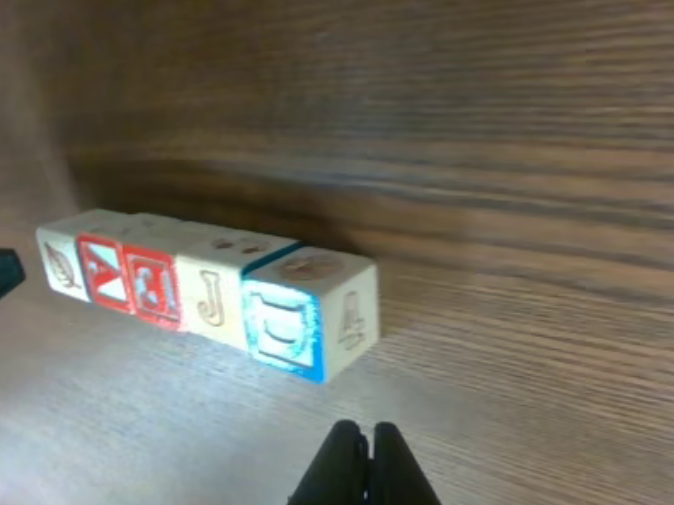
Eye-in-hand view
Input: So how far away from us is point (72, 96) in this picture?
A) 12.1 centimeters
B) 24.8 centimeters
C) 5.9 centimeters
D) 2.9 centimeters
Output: B)
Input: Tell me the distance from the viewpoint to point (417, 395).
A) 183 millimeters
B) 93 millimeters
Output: A)
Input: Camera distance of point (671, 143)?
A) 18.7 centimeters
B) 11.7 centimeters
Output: B)
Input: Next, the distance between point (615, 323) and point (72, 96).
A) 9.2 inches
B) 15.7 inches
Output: A)
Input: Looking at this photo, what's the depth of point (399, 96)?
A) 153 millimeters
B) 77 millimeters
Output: A)
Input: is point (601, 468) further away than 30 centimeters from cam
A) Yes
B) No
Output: B)
